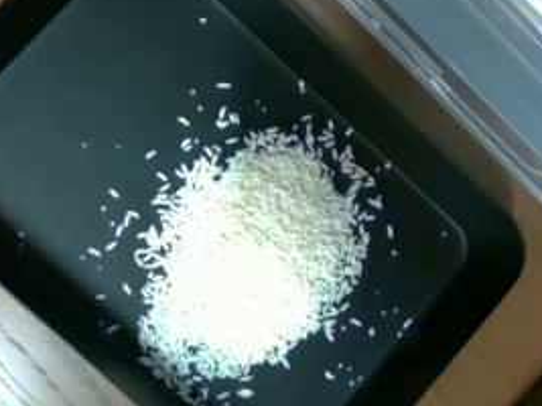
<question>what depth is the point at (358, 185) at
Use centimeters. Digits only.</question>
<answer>36.1</answer>
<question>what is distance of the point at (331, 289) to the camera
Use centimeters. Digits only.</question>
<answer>35.6</answer>
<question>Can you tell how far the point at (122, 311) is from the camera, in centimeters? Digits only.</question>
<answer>33.6</answer>
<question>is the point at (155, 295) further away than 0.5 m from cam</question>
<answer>no</answer>
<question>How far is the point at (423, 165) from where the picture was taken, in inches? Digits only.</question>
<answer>14.3</answer>
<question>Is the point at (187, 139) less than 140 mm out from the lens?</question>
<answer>no</answer>
